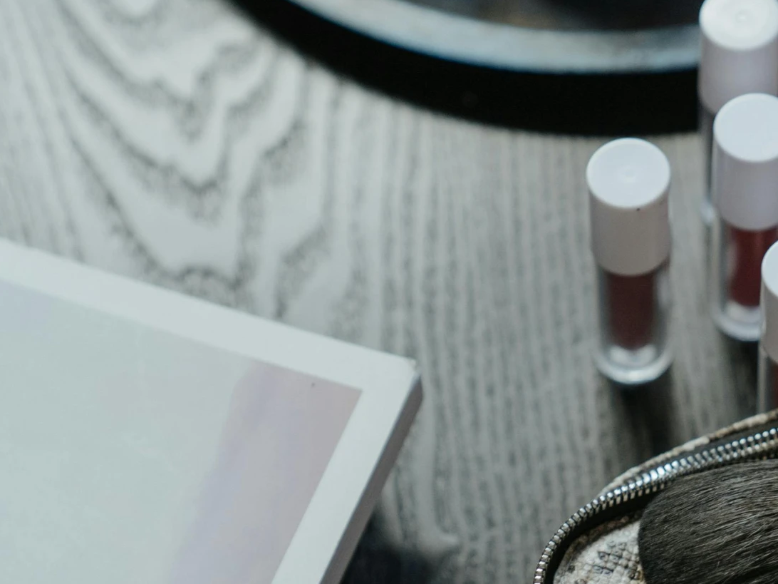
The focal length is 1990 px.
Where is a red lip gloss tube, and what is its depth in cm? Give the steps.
Position in the image: (631, 258)
Edges: (628, 139), (634, 382)
Size in the image = sqrt((634 - 628)^2 + (382 - 139)^2) = 243 px
Physical size ≈ 6.7 cm
Depth = focal length * physical size / size in the image = 1990 * 6.7 / 243 = 54.9 cm
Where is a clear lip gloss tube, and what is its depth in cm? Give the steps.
Position in the image: (748, 206)
Edges: (733, 336), (761, 94)
Size in the image = sqrt((761 - 733)^2 + (336 - 94)^2) = 244 px
Physical size ≈ 6.7 cm
Depth = focal length * physical size / size in the image = 1990 * 6.7 / 244 = 54.6 cm
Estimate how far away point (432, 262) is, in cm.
60.6
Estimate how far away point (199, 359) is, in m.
0.547
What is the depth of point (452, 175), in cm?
61.7
